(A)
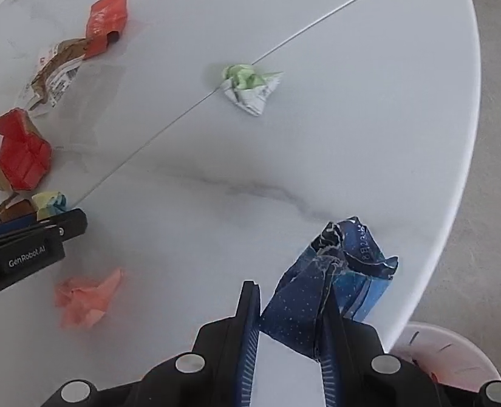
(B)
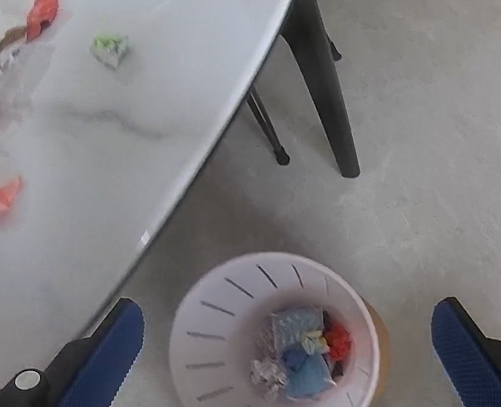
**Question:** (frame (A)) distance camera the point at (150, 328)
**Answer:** 0.217 m

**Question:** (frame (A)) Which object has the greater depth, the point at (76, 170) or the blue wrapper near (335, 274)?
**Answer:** the point at (76, 170)

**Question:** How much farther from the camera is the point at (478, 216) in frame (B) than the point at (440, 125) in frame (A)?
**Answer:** 0.662 m

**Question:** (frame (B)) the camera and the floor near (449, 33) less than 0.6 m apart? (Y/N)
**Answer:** N

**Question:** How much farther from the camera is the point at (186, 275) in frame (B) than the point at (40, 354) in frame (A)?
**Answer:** 0.823 m

